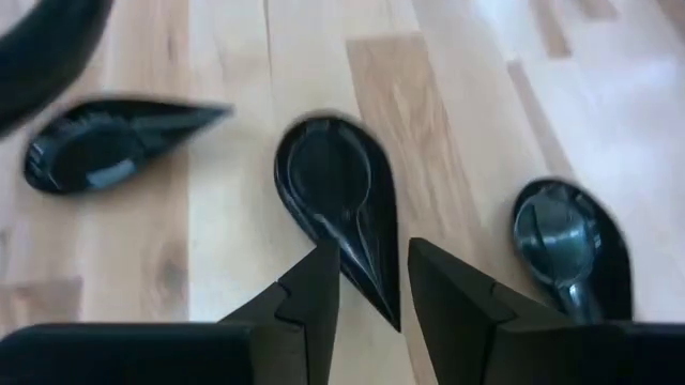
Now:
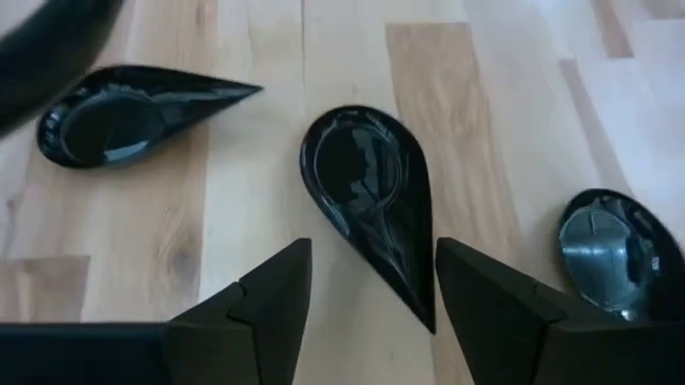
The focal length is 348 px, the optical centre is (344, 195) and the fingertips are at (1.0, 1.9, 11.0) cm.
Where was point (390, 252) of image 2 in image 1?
[359, 255]
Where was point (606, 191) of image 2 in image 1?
[551, 181]
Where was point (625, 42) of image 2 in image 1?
[564, 43]
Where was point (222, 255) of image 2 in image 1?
[207, 266]
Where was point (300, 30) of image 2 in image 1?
[266, 48]
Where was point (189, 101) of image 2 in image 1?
[166, 126]
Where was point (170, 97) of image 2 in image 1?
[148, 123]
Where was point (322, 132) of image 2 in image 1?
[292, 145]
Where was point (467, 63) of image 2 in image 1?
[423, 71]
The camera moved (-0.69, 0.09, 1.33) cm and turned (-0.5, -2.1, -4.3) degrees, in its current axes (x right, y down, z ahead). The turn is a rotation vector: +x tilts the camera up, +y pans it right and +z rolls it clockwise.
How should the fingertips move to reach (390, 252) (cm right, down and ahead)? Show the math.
Same point in image 1: (359, 255)
Lens distortion: small
Corrected for the turn = (359, 255) rotated by (0.5, 2.1, 4.3) degrees = (367, 253)
Shift in x = 367 − 390 = -23 px
Pixels from centre = 367 − 344 = 23 px
Depth = (focal length × move right − pixels from centre × move ahead) ÷ shift = (348 × (-0.69) − 23 × 1.33) ÷ (-23) = (-240.12 − 30.59) ÷ (-23) = -270.71 ÷ (-23) = 11.8 cm
Right of the camera = (x − centre x) × depth ÷ focal length = (390 − 344) × 11.8 ÷ 348 = 1.6 cm
Down from the camera = (y − centre y) × depth ÷ focal length = (252 − 195) × 11.8 ÷ 348 = 1.9 cm
Offset = (right, down, depth) − fingertips = (1.6, 1.9, 11.8) − (1.0, 1.9, 11.0) = (0.6, 0.0, 0.8) cm
Would the fingertips close on that exact spot? maybe
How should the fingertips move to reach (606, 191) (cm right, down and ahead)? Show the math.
Same point in image 1: (551, 181)
Lens distortion: small
Corrected for the turn = (551, 181) rotated by (0.5, 2.1, 4.3) degrees = (569, 194)
Shift in x = 569 − 606 = -37 px
Pixels from centre = 569 − 344 = 225 px
Depth = (focal length × move right − pixels from centre × move ahead) ÷ shift = (348 × (-0.69) − 225 × 1.33) ÷ (-37) = (-240.12 − 299.25) ÷ (-37) = -539.37 ÷ (-37) = 14.6 cm
Right of the camera = (x − centre x) × depth ÷ focal length = (606 − 344) × 14.6 ÷ 348 = 11.0 cm
Down from the camera = (y − centre y) × depth ÷ focal length = (191 − 195) × 14.6 ÷ 348 = -0.2 cm
Offset = (right, down, depth) − fingertips = (11.0, -0.2, 14.6) − (1.0, 1.9, 11.0) = (10.0, -2.1, 3.6) cm
Would the fingertips close on that exact spot? no
